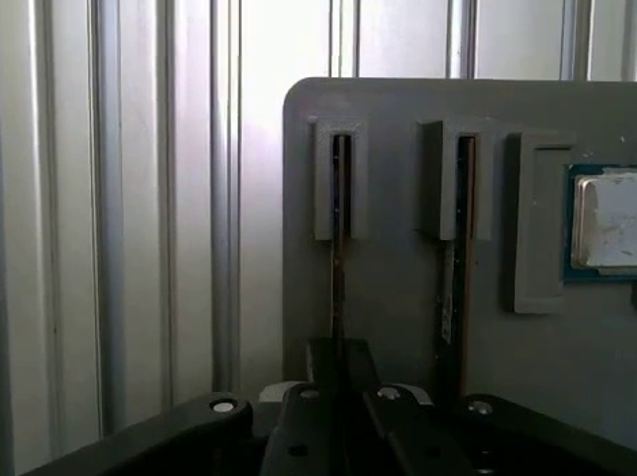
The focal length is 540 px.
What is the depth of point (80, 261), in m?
0.181
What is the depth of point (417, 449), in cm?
9.1
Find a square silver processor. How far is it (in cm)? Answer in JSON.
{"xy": [621, 214], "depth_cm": 16.6}
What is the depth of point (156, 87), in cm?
17.6
